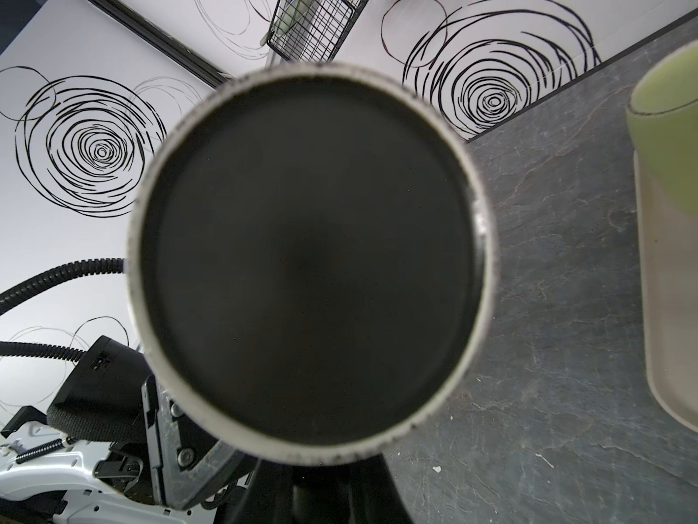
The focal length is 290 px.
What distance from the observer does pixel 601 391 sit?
26.2 centimetres

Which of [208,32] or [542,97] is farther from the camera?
[208,32]

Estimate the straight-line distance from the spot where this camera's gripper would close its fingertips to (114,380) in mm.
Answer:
187

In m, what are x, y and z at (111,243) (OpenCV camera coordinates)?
(-0.572, -0.040, 0.644)

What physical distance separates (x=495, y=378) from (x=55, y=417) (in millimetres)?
394

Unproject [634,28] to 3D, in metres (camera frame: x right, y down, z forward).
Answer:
(0.363, -0.279, 0.414)

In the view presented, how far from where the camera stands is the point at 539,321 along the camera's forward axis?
0.33 m

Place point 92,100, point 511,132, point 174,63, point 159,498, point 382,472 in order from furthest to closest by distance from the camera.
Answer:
point 174,63
point 92,100
point 511,132
point 159,498
point 382,472

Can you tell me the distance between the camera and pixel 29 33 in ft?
1.97

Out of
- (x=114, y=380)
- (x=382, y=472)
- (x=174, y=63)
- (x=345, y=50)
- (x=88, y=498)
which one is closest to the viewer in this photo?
(x=382, y=472)

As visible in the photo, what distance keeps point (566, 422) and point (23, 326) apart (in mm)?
931

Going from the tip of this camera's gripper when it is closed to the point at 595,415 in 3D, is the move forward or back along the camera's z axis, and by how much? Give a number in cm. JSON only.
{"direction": "forward", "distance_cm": 16.3}

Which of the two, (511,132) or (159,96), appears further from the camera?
(159,96)

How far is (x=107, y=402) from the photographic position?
187mm

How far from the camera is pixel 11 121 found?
573mm

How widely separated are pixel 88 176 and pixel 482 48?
0.86 metres

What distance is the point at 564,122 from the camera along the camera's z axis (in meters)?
0.43

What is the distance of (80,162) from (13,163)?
0.12 m

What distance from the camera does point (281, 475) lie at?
61 millimetres

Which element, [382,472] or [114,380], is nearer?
[382,472]

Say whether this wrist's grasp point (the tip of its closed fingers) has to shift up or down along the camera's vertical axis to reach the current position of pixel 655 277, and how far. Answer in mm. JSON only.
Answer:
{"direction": "up", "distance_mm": 39}

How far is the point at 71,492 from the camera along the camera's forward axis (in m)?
0.32

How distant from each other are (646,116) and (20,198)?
3.265 feet

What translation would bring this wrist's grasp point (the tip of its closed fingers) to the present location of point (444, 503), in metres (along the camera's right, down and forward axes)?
(0.108, 0.186, 0.225)

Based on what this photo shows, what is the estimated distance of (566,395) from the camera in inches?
11.05

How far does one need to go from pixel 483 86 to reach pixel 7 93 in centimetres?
100.7

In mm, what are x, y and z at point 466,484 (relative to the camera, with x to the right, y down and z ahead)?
(117, 211, 311)
